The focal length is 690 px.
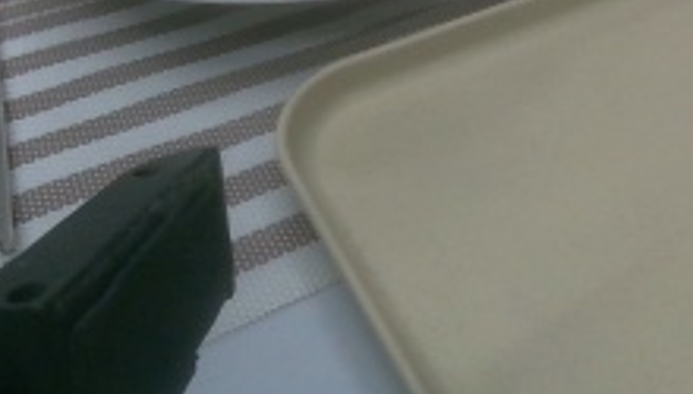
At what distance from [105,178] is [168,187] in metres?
0.14

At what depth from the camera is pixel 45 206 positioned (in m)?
0.21

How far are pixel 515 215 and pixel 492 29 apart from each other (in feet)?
0.24

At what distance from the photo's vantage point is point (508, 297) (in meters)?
0.17

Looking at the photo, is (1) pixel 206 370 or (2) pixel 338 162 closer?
(1) pixel 206 370

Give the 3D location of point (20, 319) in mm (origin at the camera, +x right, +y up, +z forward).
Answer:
(-27, -10, 64)

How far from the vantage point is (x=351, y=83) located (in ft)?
0.72

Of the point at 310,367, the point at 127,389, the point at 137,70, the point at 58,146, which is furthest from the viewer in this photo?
the point at 137,70

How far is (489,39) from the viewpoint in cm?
23.0

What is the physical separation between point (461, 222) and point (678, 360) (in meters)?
0.07

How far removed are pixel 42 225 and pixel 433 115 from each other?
0.12m

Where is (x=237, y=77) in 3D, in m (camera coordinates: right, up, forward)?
(-0.036, 0.041, 0.239)

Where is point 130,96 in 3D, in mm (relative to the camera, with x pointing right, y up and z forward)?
(-70, 34, 237)

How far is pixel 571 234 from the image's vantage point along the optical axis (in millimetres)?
184

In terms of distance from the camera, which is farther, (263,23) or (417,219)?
(263,23)

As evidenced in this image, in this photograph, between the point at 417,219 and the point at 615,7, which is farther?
the point at 615,7

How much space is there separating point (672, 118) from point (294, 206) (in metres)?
0.12

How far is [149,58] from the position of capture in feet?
0.82

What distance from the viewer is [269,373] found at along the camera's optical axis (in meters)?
0.17

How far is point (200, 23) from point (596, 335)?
0.587 ft

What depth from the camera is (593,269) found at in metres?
0.18

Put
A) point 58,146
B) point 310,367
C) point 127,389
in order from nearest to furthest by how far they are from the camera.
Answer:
point 127,389, point 310,367, point 58,146

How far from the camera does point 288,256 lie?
191 millimetres
